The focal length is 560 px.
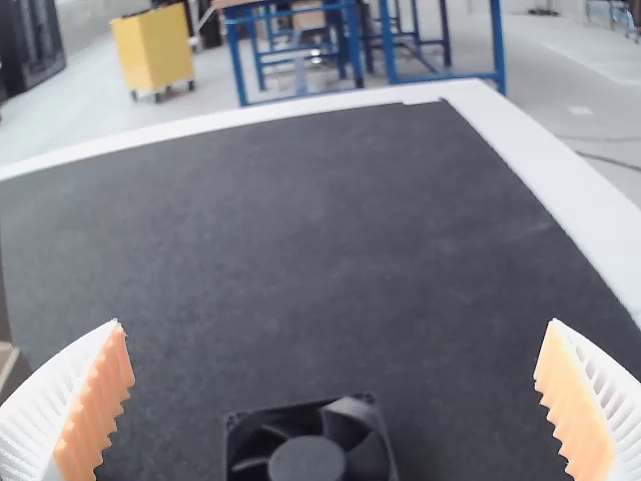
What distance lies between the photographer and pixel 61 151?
1043 millimetres

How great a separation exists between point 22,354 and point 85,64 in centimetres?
802.8

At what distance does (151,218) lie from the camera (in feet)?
2.151

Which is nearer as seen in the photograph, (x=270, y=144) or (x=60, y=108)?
(x=270, y=144)

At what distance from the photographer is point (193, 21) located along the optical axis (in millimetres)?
6244

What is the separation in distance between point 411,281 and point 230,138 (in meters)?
0.534

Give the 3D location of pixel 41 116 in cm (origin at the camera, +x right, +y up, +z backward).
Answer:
(-319.4, 151.6, -519.2)

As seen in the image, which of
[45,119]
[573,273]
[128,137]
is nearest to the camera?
[573,273]

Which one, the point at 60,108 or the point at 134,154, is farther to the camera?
the point at 60,108

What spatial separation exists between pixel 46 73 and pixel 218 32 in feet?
8.625

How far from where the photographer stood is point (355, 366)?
0.387 meters

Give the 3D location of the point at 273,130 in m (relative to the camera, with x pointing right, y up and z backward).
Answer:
(-0.090, 0.203, -0.900)

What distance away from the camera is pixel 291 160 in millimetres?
759

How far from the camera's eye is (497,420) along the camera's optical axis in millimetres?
320

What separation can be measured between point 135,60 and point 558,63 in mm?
3936

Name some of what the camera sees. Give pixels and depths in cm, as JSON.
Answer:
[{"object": "cooling fan", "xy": [311, 445], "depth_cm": 29.2}]

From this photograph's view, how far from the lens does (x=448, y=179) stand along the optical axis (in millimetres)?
639

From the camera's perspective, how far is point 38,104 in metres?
5.663
